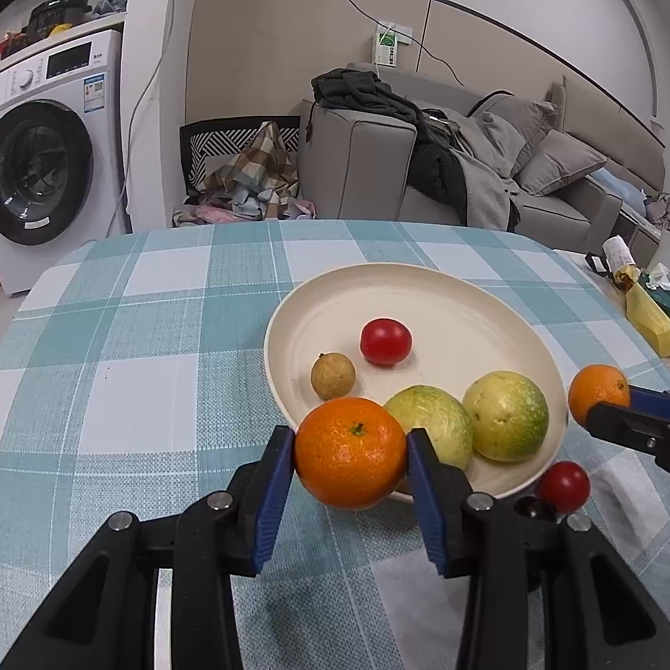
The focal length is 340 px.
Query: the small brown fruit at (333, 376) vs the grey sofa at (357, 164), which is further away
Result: the grey sofa
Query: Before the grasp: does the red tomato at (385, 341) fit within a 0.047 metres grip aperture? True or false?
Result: true
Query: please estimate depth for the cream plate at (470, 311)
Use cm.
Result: about 29.8 centimetres
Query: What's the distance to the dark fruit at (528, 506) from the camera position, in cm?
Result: about 16.3 centimetres
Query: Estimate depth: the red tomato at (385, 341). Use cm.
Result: about 23.3 centimetres
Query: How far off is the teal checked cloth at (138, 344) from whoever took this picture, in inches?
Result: about 9.3 inches
